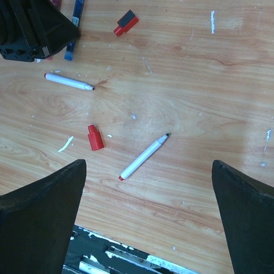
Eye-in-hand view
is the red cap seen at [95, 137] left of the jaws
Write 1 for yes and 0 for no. 1
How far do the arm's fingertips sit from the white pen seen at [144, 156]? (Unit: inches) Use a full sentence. Measured at the fingertips, my distance to the white pen seen at [144, 156] is 5.0 in.
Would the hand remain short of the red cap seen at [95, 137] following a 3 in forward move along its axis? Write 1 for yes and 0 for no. 1
